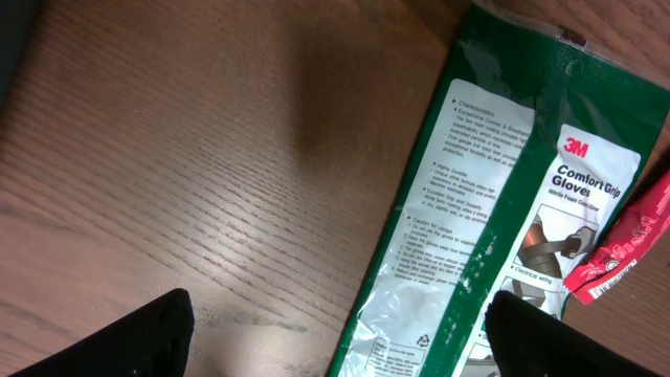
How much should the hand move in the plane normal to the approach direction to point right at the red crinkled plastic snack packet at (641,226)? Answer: right 18.2 cm and down 3.6 cm
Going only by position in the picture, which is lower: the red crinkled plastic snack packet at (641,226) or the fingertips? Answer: the fingertips
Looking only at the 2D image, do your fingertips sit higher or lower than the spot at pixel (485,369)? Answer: higher
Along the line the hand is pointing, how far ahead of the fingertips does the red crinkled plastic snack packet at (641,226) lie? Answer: 10.0 cm
